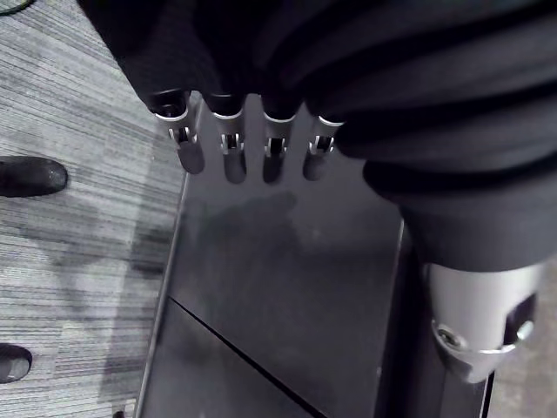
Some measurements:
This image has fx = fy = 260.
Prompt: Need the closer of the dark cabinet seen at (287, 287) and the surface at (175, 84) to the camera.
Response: surface at (175, 84)

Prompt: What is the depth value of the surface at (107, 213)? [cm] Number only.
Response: 54

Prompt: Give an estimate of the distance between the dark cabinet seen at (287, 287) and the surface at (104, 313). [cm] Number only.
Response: 54

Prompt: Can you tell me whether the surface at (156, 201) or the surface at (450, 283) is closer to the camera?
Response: surface at (450, 283)

